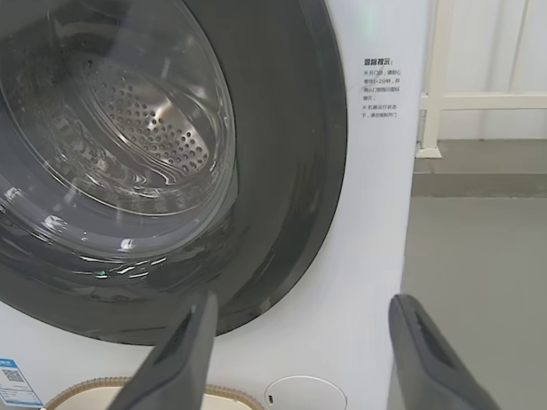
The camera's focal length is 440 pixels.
Query: Depth reading at the point at x=297, y=319 in mm?
Result: 478 mm
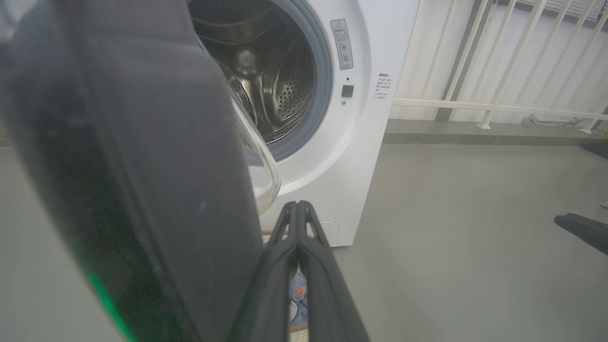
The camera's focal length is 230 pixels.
Query: Depth reading at the point at x=298, y=192 in mm?
Result: 547 mm
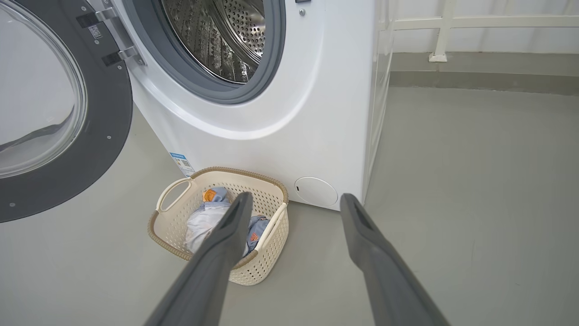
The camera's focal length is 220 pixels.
Query: Depth reading at the point at x=448, y=220 in mm?
Result: 479 mm
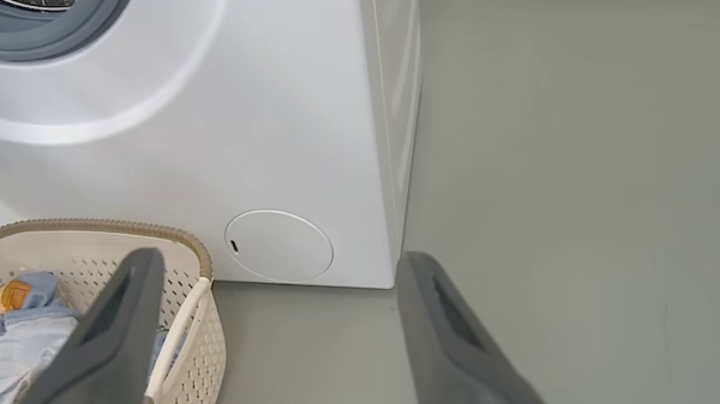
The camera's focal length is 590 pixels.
Query: Depth reading at the point at x=543, y=162 in mm?
Result: 707 mm
